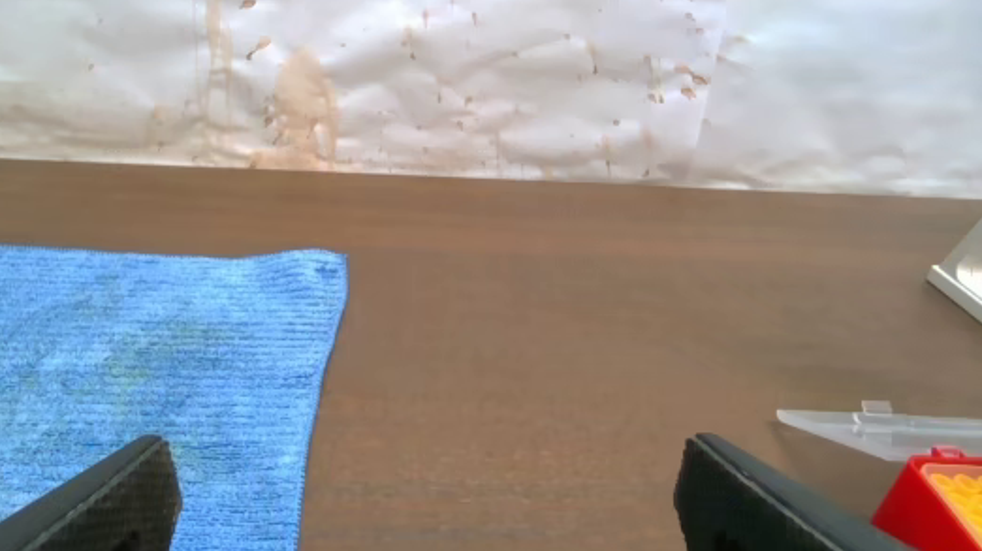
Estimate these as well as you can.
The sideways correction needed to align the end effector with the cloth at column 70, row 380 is 208 millimeters left.
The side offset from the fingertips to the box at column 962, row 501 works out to 203 millimeters right.
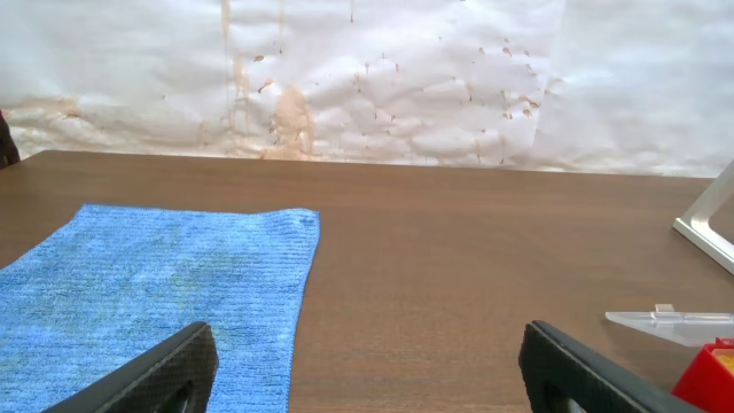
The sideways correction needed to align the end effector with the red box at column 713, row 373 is 214 millimeters right.
